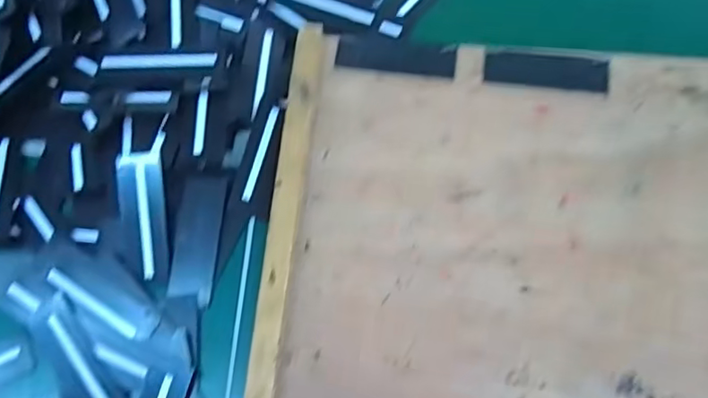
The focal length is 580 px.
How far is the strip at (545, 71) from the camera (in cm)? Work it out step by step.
Edge pixels: (484, 65), (609, 75)
Actual size ≈ 9.4 cm
Size in the image = √((609 − 484)² + (75 − 65)²) = 125 px
Distance = focal length × actual size / size in the image = 580 × 9.4 / 125 = 43.6 cm
